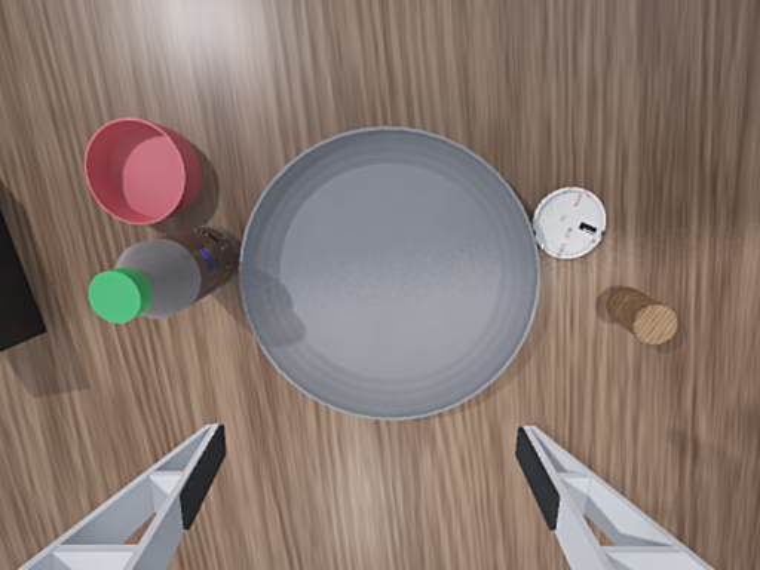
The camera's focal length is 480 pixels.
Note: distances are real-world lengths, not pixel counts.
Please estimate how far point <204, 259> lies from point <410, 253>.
154 mm

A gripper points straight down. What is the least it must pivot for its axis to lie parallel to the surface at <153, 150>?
90 deg

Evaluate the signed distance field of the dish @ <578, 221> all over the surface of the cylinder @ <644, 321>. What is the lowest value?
42 mm

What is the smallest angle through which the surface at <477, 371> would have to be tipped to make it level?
49 deg

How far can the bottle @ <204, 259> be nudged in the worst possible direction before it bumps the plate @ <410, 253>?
8 mm

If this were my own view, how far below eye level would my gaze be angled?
76 deg

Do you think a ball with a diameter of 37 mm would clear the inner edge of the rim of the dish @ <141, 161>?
yep

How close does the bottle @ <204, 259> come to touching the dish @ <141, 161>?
15 mm

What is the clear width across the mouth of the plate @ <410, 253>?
222 mm

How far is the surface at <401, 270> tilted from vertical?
90 deg

